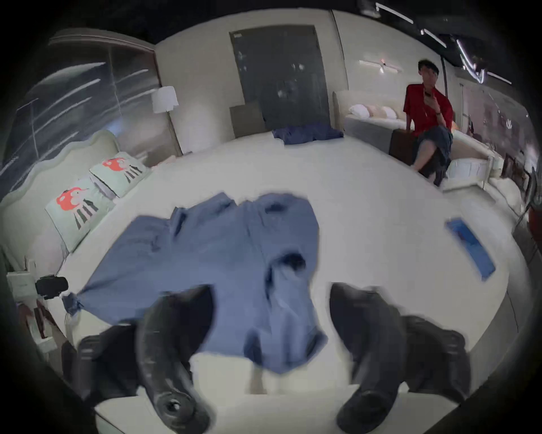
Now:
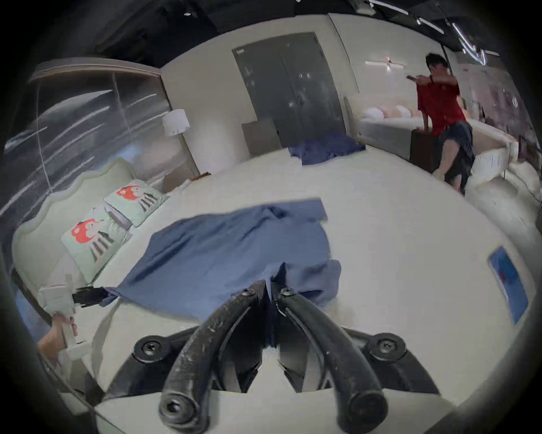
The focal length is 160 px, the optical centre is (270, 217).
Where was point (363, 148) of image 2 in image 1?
[342, 135]
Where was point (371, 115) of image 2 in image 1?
[357, 112]
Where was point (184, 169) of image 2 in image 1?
[169, 146]
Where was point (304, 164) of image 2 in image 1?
[286, 144]
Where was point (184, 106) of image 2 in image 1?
[174, 84]
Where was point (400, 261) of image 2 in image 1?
[361, 210]
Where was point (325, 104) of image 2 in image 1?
[313, 96]
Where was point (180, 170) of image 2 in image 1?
[164, 147]
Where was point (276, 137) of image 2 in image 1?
[262, 122]
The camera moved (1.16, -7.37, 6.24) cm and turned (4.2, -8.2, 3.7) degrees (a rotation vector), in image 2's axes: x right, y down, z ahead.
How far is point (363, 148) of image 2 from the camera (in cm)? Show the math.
Same point in image 1: (342, 135)
Lens distortion: too large to triangulate
Depth by eye ~ 60.8 cm
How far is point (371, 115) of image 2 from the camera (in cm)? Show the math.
Same point in image 1: (357, 112)
Lens distortion: too large to triangulate
Depth by eye ~ 180.9 cm
